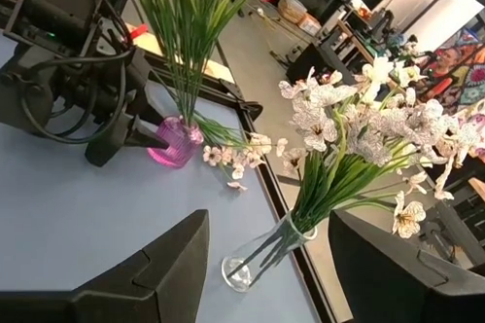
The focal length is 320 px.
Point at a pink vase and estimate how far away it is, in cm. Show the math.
Location: (183, 136)
Endpoints: (157, 134), (194, 153)
Size in the image = sqrt((194 - 157)**2 + (153 - 134)**2) = 42 px
Actual size ~ 6.3 cm
Distance = focal length * actual size / size in the image = 320 * 6.3 / 42 = 48.0 cm
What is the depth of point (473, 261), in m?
2.291
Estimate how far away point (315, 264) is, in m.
0.548
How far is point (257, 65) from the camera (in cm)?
328.7
